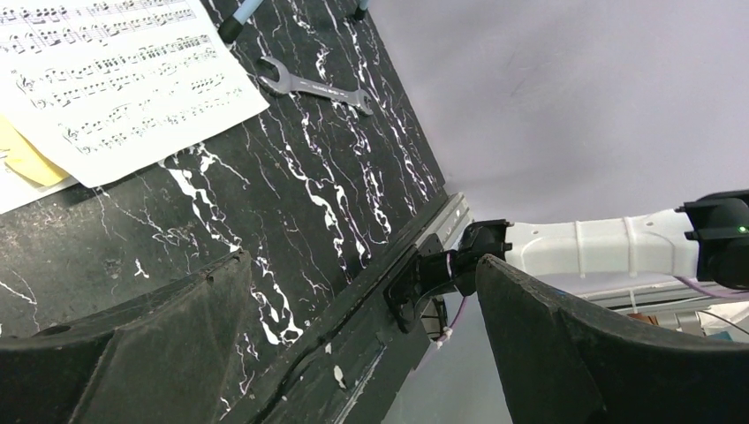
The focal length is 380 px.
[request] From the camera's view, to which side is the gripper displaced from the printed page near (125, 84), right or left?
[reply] right
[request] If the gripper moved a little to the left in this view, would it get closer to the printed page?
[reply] yes
